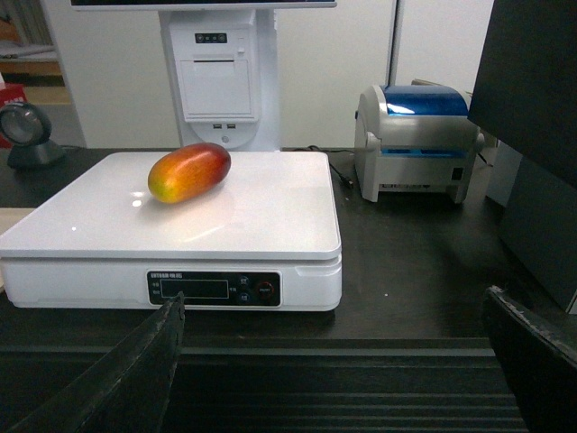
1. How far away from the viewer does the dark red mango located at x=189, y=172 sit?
41.0 centimetres
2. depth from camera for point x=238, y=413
43.0 centimetres
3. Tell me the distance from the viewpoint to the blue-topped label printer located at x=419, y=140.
57.1 centimetres
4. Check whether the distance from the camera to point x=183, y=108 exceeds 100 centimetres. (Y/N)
N
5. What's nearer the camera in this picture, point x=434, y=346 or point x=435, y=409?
point x=434, y=346
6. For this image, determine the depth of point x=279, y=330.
37.7 centimetres
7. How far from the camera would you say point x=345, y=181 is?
69.5 centimetres
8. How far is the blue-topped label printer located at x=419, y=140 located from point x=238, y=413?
46.1 centimetres
